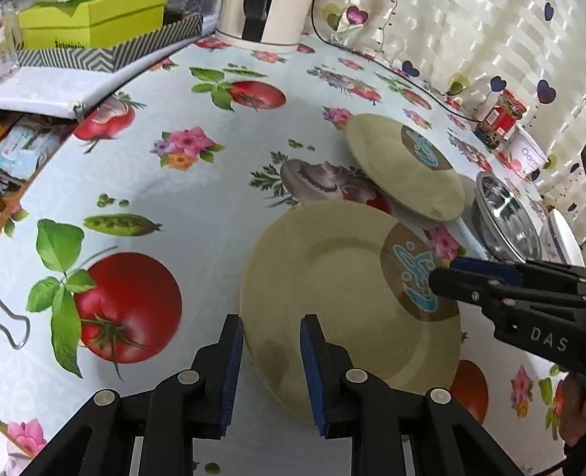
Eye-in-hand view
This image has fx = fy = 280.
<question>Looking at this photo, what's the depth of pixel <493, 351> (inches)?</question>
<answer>Approximately 7.5 inches.</answer>
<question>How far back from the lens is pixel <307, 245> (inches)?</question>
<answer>Approximately 6.2 inches.</answer>
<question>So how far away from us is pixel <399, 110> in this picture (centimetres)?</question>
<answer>The depth is 37.5 centimetres.</answer>
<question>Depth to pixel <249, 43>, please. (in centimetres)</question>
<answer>It's 34.9 centimetres away.</answer>
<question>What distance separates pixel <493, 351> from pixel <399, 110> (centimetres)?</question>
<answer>About 34.6 centimetres.</answer>
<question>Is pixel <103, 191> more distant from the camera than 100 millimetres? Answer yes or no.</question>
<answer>Yes</answer>
